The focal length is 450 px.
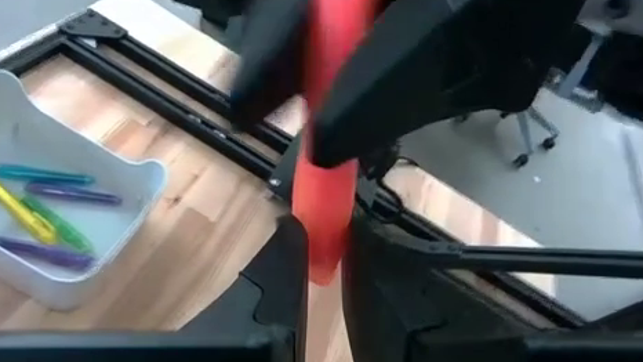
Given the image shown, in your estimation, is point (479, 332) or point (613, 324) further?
point (613, 324)

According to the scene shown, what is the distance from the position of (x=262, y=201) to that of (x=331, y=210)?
43.0cm

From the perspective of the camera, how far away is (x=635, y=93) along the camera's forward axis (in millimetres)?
128

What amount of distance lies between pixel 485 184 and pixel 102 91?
164.9 centimetres

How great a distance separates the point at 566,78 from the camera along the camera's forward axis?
0.13 meters

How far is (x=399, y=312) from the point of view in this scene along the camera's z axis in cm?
6.9

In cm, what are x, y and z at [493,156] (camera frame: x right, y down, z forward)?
(75.1, -10.8, 201.9)

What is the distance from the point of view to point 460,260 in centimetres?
52.6

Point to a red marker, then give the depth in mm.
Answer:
(341, 10), 87 mm

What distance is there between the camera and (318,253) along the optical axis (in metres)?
0.10

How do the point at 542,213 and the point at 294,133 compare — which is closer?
the point at 294,133

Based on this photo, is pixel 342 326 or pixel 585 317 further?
pixel 585 317

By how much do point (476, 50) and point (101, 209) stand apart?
0.42 metres

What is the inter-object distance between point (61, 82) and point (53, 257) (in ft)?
0.72

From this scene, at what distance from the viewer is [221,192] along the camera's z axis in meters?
0.50

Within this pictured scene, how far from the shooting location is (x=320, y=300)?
48.0 cm

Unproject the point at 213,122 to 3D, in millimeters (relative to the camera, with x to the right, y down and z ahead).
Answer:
(-133, -72, 537)

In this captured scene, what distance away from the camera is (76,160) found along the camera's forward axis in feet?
1.41
